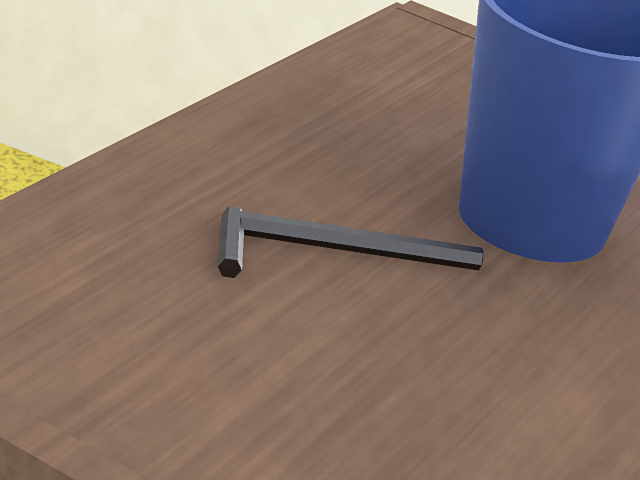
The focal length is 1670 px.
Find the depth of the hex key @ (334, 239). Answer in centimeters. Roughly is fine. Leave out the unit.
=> 51
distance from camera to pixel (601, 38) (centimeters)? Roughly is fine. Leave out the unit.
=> 55
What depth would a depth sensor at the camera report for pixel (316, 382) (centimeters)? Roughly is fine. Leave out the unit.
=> 45
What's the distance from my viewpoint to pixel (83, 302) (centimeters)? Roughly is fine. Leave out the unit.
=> 46
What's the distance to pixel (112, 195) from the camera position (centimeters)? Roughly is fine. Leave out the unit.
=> 51
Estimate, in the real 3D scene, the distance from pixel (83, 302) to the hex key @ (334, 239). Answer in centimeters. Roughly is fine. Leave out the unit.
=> 9
